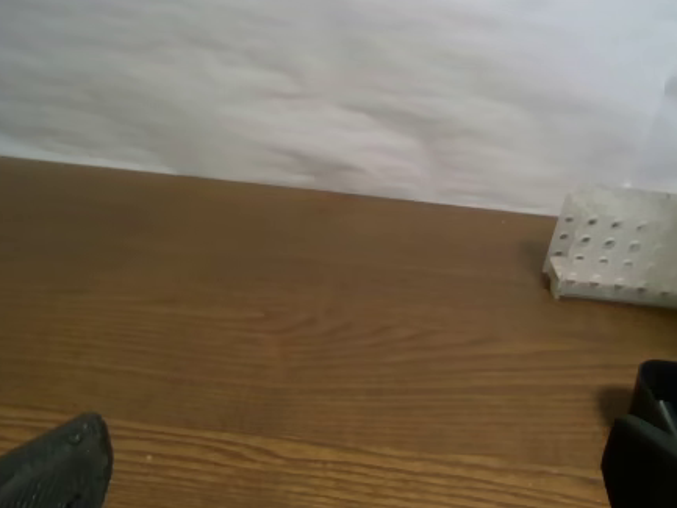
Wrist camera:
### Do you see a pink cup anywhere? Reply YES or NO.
NO

### Give the pixel coordinates of the white backdrop.
(332, 71)

